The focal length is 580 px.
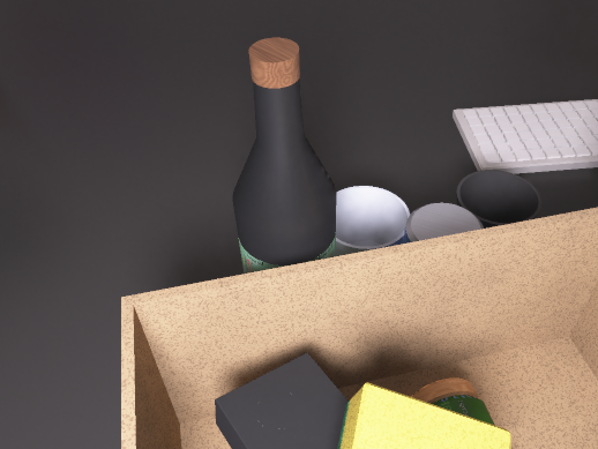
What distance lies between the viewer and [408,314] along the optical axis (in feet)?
1.508

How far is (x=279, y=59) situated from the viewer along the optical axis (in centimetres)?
33.8

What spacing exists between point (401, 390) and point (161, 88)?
591mm

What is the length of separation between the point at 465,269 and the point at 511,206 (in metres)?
0.201

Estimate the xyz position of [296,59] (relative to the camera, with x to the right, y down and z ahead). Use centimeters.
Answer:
(-0.2, -9.7, 34.3)

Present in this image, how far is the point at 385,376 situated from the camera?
0.521 m

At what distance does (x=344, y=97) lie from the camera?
0.849m

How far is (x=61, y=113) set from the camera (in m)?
0.844

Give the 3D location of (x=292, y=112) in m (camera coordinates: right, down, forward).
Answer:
(-0.004, -0.070, 0.364)

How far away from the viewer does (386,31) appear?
3.239 feet

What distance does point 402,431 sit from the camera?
1.028 ft

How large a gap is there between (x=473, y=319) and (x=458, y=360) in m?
0.063

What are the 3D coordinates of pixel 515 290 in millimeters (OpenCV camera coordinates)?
(176, 53, 469)

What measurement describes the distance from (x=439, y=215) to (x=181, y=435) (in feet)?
0.938

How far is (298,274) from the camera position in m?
0.397

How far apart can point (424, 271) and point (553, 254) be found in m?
0.107

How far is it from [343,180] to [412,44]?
0.361m

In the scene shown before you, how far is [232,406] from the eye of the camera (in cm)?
38.1
